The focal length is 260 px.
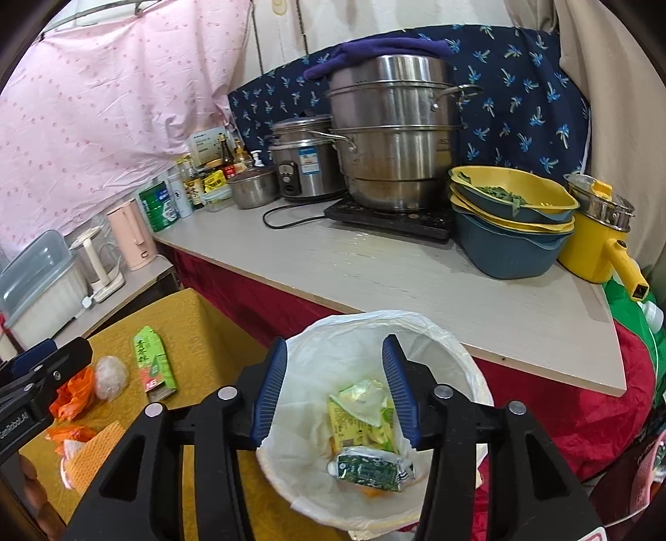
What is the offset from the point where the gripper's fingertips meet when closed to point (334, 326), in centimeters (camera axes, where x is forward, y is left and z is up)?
(17.9, 0.1, -2.0)

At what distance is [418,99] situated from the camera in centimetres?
33.4

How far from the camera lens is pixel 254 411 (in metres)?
0.07

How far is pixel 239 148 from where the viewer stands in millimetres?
960

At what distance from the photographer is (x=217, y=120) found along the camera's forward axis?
1.00m

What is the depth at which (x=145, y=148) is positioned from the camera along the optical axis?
2.470 ft

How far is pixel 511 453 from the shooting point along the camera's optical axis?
0.151 ft

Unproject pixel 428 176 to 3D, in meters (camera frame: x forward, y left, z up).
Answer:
(0.428, -0.173, 0.191)

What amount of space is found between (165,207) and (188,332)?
712mm

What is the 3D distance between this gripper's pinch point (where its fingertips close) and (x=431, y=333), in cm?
18.7

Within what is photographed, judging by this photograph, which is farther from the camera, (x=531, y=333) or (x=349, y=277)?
(x=349, y=277)

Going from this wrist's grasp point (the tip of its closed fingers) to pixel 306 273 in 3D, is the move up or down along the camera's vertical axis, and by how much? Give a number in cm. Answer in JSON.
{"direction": "up", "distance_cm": 4.7}

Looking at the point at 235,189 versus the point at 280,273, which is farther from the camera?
the point at 235,189

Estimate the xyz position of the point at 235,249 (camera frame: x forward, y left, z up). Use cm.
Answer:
(56.3, 22.9, 6.9)

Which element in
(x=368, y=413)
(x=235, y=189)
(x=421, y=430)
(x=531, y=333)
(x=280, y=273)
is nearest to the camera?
(x=421, y=430)

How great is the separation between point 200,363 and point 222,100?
1.23 m

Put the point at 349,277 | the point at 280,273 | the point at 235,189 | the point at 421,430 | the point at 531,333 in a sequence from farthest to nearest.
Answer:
1. the point at 235,189
2. the point at 280,273
3. the point at 349,277
4. the point at 531,333
5. the point at 421,430

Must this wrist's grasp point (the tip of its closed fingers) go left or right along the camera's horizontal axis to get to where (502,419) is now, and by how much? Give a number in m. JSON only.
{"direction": "right", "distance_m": 0.054}

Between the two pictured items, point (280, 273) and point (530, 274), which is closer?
point (530, 274)

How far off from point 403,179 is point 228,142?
0.93m

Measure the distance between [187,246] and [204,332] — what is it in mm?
359

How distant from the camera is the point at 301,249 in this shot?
0.51 metres

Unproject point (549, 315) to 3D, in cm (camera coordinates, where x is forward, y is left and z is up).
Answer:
(27.0, -30.6, -5.1)

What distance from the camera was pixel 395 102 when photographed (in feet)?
1.14

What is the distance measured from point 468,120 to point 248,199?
0.74 metres

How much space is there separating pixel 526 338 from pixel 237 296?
77.0 centimetres

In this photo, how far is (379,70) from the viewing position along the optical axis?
31.5cm
